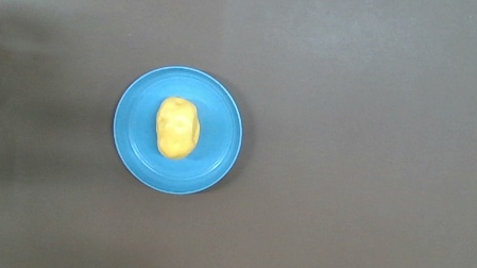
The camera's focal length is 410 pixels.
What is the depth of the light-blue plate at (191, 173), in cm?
63.4
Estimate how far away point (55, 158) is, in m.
0.67
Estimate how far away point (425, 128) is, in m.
0.64
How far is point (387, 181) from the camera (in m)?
0.65
